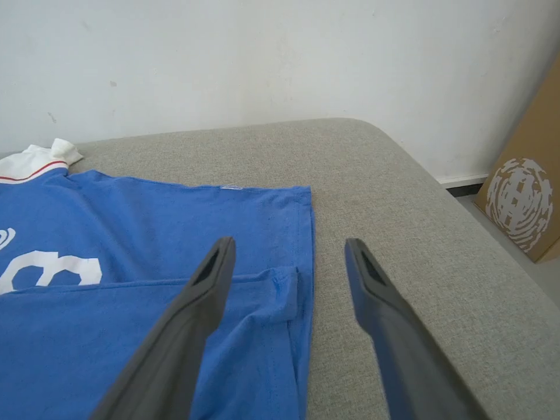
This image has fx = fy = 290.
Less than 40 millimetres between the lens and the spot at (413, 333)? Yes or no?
no
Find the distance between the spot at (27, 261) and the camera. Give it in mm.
From where the picture was taken, the spot at (27, 261) is about 248 millimetres away.
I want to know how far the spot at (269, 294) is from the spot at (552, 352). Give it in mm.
In the real scene, the spot at (269, 294) and the spot at (552, 352) are separated by 233 millimetres, point to point.
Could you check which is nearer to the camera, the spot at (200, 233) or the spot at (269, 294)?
Comparing the spot at (200, 233) and the spot at (269, 294), the smaller distance from the camera belongs to the spot at (269, 294).
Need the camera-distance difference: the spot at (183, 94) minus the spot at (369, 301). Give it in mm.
Depth-wise, the spot at (183, 94) exceeds the spot at (369, 301) by 458 millimetres.
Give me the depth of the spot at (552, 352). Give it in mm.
The spot at (552, 352) is at a depth of 214 millimetres.
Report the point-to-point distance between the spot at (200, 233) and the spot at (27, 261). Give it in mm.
The actual distance between the spot at (200, 233) and the spot at (27, 261) is close to 147 millimetres.
